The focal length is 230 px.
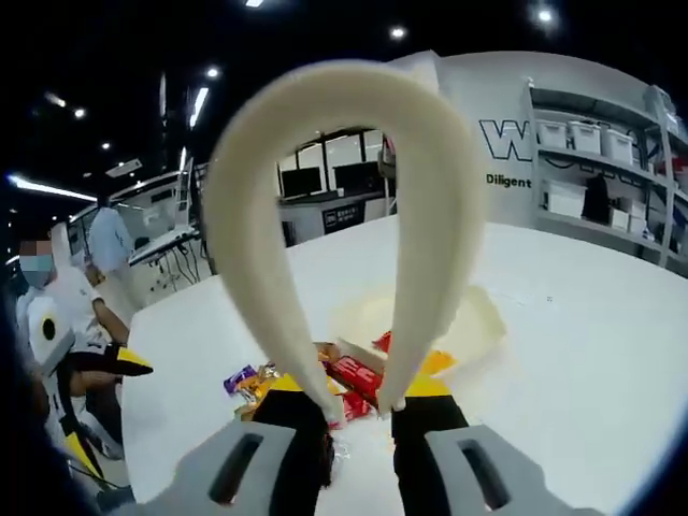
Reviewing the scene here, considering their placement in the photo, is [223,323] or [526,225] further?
[526,225]

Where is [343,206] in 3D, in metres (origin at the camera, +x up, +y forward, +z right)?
(0.628, 2.294, -0.139)

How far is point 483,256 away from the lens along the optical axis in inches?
19.57

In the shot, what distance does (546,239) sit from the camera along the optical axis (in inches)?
23.18

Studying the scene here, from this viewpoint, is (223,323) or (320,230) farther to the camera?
(320,230)

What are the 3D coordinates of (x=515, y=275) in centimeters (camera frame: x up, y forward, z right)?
(-1.7, 38.8, 32.9)

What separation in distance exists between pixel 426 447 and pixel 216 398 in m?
0.247

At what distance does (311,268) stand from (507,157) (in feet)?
8.153

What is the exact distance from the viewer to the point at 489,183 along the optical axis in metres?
2.099

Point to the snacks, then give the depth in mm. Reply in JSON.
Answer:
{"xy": [344, 383], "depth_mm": 205}

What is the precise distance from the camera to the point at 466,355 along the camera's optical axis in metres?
0.216

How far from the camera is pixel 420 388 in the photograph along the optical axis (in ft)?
0.267

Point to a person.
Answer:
(79, 300)

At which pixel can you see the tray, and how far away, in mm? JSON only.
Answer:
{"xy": [473, 323], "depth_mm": 265}

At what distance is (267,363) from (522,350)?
0.311 meters

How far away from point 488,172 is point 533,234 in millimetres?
1886

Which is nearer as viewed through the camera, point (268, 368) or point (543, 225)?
point (268, 368)

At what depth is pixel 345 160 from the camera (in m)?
3.661

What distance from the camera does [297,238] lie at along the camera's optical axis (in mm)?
2480

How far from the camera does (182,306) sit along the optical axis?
38.6 cm
